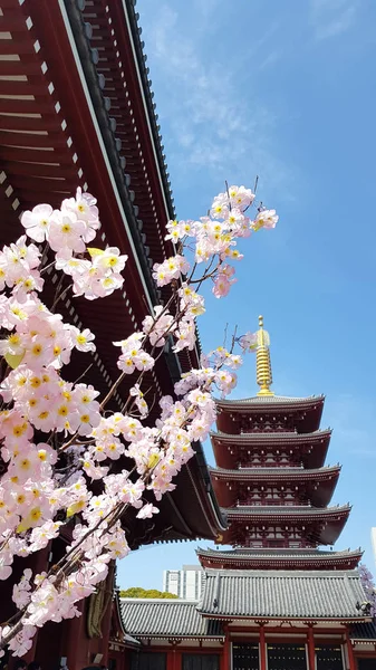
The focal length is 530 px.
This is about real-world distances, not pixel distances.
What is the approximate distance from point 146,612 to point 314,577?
6.24m

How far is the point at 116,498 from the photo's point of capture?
384cm

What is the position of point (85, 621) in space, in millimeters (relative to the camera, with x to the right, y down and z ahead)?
(-1711, 4771, 8758)

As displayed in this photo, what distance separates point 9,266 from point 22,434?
63 cm

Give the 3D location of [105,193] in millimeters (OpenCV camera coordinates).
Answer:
(-583, -997, 3709)

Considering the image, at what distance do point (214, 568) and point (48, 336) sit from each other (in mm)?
20451

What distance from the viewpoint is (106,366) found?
588 cm

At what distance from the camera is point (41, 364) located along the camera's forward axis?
1825 mm

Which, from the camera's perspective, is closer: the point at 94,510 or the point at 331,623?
the point at 94,510

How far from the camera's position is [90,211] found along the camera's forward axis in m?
2.13

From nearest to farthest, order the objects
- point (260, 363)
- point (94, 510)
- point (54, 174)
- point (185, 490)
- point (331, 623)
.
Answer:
point (54, 174) < point (94, 510) < point (185, 490) < point (331, 623) < point (260, 363)

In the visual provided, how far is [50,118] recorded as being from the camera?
122 inches

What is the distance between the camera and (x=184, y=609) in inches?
758

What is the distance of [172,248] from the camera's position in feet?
27.7

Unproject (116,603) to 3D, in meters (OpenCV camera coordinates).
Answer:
(-1.91, 7.16, 14.02)

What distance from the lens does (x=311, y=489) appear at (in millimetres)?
21719

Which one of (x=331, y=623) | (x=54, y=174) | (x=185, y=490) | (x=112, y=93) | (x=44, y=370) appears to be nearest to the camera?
(x=44, y=370)

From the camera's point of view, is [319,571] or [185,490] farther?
[319,571]

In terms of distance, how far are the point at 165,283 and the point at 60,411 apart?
5.89 ft

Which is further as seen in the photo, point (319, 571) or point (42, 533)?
point (319, 571)

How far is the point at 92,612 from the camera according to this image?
8930mm

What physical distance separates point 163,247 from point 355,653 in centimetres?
1569

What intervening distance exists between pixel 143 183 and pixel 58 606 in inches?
213
